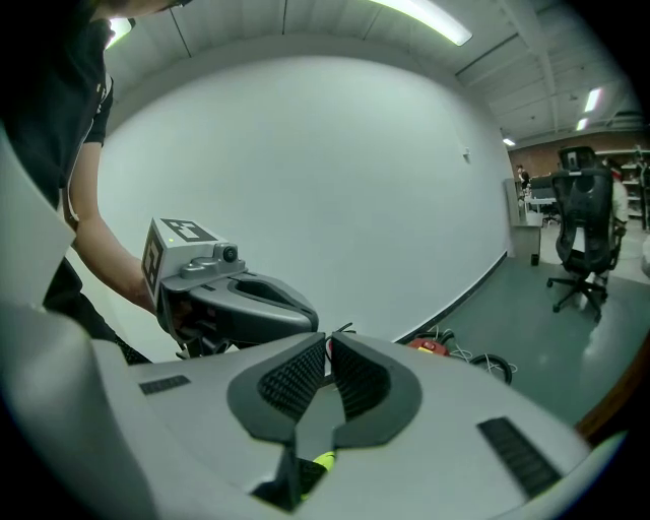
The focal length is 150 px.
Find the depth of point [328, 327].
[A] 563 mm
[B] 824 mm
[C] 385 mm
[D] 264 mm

B

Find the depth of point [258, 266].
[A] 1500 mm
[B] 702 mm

B

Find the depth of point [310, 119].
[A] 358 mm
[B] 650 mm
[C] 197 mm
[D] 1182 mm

B

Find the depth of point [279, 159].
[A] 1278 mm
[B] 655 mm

B

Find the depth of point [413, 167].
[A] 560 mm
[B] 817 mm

B

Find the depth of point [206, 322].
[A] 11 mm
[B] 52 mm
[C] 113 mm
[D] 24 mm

C

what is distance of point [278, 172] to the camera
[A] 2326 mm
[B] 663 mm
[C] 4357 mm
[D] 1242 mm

B

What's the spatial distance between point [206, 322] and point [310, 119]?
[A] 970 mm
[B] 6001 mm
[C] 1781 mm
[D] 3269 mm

A

